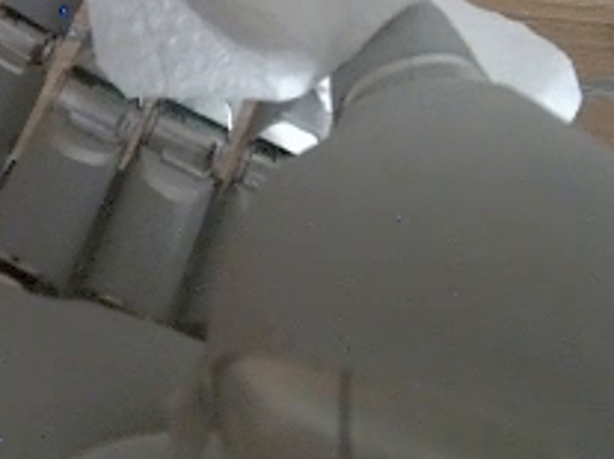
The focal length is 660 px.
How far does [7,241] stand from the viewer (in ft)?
0.323

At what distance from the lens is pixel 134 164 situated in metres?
0.113

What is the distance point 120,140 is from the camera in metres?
0.111

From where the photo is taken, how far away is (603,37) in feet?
1.047

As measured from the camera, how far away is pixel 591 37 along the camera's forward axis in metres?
0.319
